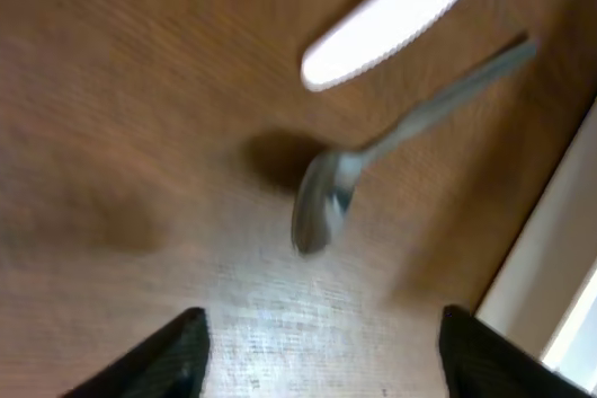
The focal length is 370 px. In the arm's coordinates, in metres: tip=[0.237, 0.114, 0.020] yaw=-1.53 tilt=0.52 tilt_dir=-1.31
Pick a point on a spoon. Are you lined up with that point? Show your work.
Spoon: pixel (323, 206)
Where the gripper would land: (271, 261)
Error right in the picture ≈ 0.012 m
Error up in the picture ≈ 0.024 m
Picture right, in the arm's axes = (cos(yaw), sin(yaw)) = (cos(-1.53), sin(-1.53)) = (0.041, -0.999)
Picture up, in the arm's axes = (-sin(yaw), cos(yaw)) = (0.999, 0.041)
Move = error right × picture right + error up × picture up = 0.012 × (0.041, -0.999) + 0.024 × (0.999, 0.041) = (0.024, -0.011) m
New position = tip + move = (0.237, 0.114) + (0.024, -0.011) = (0.261, 0.103) m
Length of the move = √(0.024² + (-0.011)²) = 0.026 m
Lined up (within 0.02 m)? 0.026 ≥ 0.02, so no
